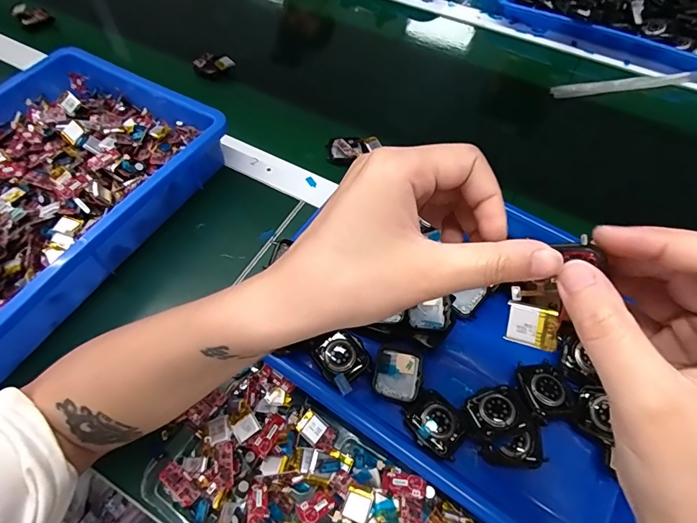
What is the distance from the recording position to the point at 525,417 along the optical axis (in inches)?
11.60

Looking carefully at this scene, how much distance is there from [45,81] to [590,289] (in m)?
0.616

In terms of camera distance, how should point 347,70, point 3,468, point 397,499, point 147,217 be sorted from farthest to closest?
point 347,70 → point 147,217 → point 397,499 → point 3,468

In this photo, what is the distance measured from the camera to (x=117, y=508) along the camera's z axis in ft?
2.450

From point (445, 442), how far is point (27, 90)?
1.969ft

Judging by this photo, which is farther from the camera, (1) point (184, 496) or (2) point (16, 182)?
(2) point (16, 182)

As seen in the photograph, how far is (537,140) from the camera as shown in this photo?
109.6 cm

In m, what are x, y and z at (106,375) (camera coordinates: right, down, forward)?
(-0.138, 0.065, 0.233)

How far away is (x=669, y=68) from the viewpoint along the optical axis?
1.879ft

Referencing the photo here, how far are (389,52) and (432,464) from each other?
1836mm

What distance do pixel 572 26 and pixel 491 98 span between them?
500 millimetres

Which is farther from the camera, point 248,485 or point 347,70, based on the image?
point 347,70

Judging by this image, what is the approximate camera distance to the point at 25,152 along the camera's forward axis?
451mm

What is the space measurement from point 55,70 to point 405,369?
21.19 inches

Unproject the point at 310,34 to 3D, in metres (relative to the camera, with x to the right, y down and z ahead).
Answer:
(-0.143, -0.859, 1.546)

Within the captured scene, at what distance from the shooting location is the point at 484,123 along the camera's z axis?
3.759 feet

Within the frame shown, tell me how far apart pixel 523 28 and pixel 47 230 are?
0.694 m

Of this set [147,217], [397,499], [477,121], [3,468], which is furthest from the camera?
[477,121]

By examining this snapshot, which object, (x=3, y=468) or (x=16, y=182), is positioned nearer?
(x=3, y=468)

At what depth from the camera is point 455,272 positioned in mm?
163

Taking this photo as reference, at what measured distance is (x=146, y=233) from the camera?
1.344 ft

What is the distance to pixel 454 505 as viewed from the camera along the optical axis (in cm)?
28.3

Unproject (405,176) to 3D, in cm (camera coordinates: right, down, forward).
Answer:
(2.3, -3.4, 16.3)
